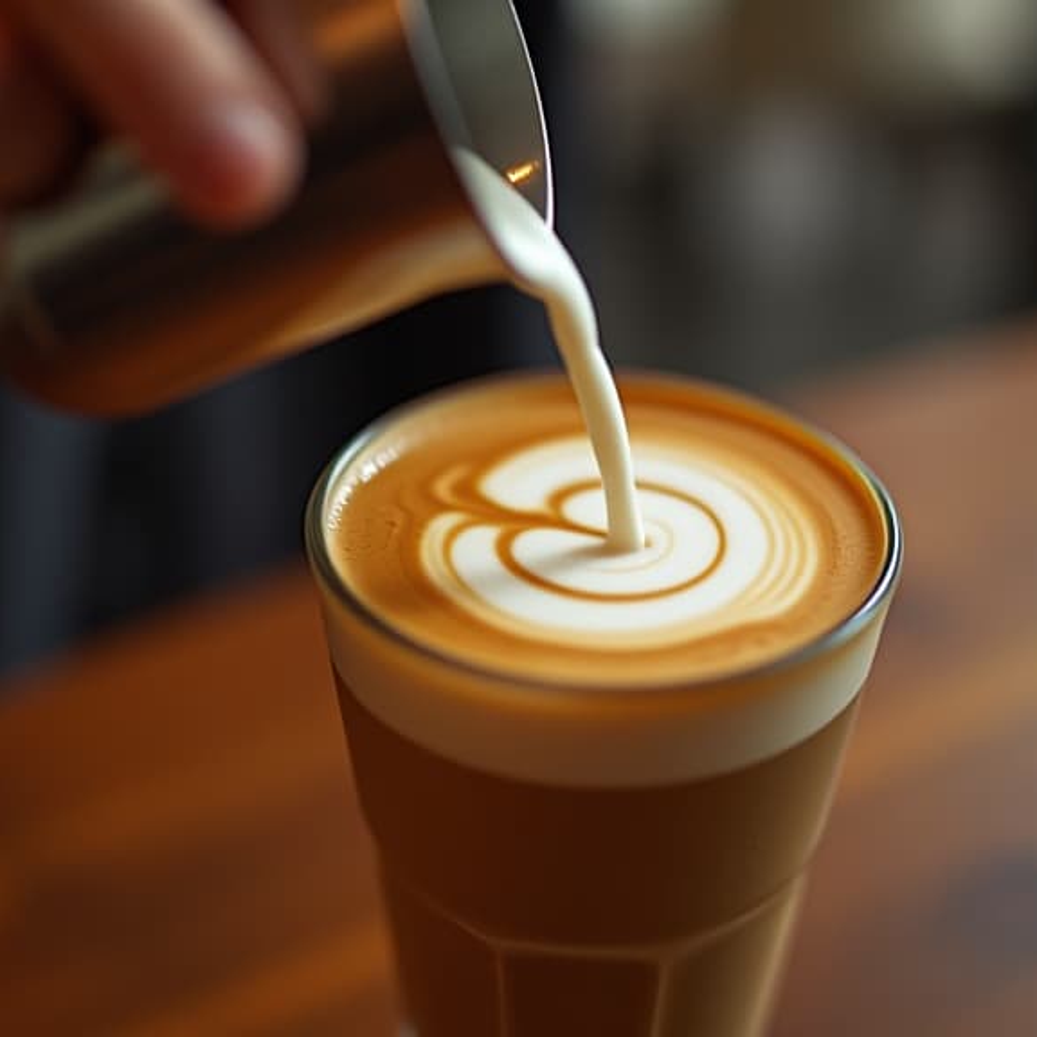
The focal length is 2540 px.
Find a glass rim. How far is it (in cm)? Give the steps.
Location: (587, 688)
Endpoints: (305, 528), (897, 562)
Size in pixels = √((897 − 305)² + (562 − 528)²) = 593 px
Real size ≈ 8.2 cm
Distance = focal length × real size / size in pixels = 2540 × 8.2 / 593 = 35.1 cm
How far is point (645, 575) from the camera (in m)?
0.366
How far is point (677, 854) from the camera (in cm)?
34.9
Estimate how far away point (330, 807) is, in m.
0.471
